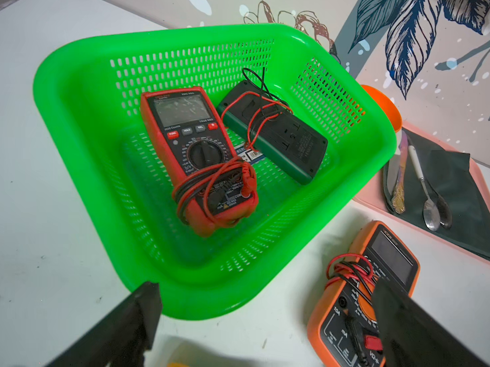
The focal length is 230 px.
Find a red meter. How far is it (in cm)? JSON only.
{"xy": [199, 153], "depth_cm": 24.5}
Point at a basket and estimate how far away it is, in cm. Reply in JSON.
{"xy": [64, 112], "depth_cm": 17.5}
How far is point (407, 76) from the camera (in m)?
0.510
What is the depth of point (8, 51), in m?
0.286
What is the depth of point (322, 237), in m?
0.312
